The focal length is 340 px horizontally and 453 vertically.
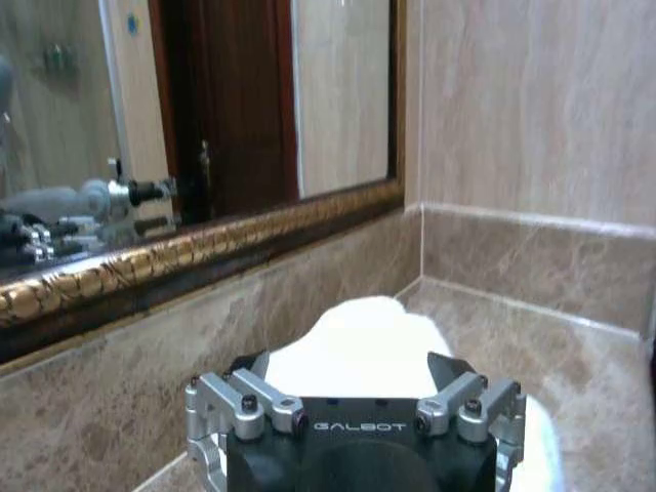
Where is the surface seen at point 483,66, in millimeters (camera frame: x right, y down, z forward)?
(269, -247, 597)

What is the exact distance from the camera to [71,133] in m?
1.907

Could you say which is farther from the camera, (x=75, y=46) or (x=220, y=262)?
(x=75, y=46)

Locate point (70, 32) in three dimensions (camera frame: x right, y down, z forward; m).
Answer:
(-1.468, -0.914, 1.871)

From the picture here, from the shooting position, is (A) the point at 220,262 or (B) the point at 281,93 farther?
(B) the point at 281,93

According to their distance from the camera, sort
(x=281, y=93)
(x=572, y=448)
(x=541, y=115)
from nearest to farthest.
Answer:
(x=572, y=448) < (x=541, y=115) < (x=281, y=93)

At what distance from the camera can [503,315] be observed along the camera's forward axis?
1.866 ft

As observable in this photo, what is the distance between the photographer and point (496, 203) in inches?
24.12

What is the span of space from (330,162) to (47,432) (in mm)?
676

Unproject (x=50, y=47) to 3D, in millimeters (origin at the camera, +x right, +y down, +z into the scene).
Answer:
(-1537, -828, 1827)

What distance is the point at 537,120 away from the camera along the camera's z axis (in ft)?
1.821

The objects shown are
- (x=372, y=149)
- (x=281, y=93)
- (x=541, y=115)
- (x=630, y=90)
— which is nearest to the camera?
(x=630, y=90)

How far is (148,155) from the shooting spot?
4.890 feet

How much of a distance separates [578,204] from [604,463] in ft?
1.054

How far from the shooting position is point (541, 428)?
0.896ft

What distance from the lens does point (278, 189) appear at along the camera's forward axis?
1.039 metres

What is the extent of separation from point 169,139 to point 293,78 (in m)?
0.659

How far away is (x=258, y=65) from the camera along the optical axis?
106.4 cm

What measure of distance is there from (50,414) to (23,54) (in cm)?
222.4

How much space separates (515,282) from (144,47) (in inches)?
58.56

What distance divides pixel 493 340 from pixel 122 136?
165.9 cm

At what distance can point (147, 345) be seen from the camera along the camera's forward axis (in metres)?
0.312
